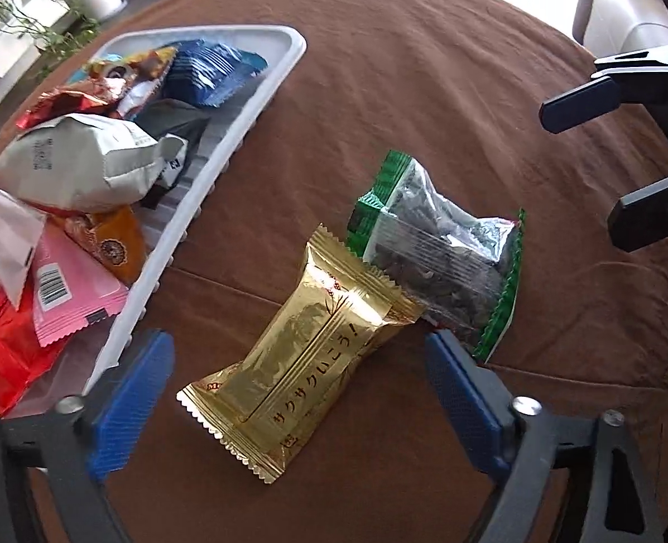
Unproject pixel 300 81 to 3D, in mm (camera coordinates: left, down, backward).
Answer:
(17, -109, -177)

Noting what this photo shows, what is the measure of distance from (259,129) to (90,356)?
0.465ft

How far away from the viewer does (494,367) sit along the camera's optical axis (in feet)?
0.389

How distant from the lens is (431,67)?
0.568 ft

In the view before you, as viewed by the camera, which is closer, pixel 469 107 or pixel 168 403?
pixel 168 403

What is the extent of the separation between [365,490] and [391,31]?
0.254 metres

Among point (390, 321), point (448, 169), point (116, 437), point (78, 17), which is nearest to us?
point (116, 437)

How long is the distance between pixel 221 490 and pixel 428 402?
87 millimetres

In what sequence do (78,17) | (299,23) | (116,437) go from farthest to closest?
(78,17)
(299,23)
(116,437)

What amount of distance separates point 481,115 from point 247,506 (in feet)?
0.690

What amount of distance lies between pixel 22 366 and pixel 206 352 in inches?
3.54

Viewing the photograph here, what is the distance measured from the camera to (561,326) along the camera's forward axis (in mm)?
120

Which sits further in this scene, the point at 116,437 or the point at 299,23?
the point at 299,23

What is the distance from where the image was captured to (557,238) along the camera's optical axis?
0.434ft

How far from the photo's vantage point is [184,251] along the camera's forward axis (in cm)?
14.7

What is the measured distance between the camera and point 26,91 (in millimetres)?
1069

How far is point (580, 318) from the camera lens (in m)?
0.120

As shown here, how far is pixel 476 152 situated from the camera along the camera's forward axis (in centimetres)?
15.0

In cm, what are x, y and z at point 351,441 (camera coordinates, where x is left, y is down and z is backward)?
(-0.8, 6.2, -11.6)

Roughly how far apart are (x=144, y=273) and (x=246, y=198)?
0.059 m

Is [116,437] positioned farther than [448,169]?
No

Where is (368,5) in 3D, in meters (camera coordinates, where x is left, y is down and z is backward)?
(-0.032, -0.198, -0.204)

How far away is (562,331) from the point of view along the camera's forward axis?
119mm
